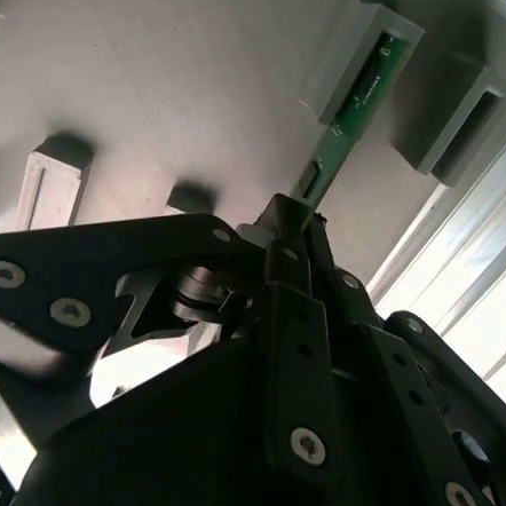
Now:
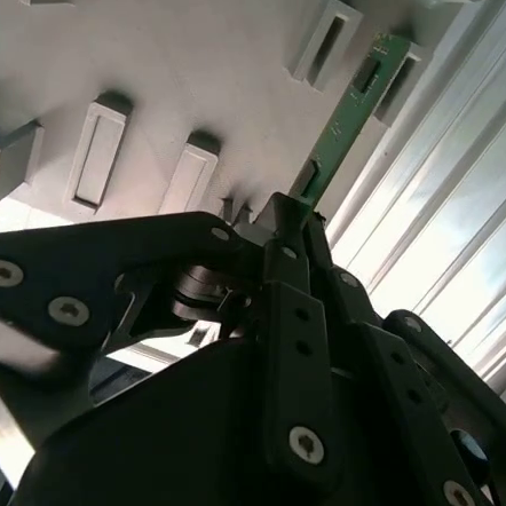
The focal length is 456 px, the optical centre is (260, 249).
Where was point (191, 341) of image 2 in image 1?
hidden
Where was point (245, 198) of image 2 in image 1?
hidden
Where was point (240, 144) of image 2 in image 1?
[241, 200]
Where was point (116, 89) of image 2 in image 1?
[68, 131]
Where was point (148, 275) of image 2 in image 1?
on the gripper
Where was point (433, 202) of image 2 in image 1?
[495, 266]
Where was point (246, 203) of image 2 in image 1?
hidden
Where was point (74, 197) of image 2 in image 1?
hidden
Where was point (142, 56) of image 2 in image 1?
[103, 86]
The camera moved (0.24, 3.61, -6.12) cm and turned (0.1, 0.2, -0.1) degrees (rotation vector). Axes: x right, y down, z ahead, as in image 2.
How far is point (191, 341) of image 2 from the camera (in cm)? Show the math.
Match in image 1: hidden, so can't triangulate
Estimated depth ~ 30.9 cm
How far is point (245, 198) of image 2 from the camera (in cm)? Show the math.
Match in image 1: hidden, so can't triangulate
Estimated depth ~ 24.8 cm
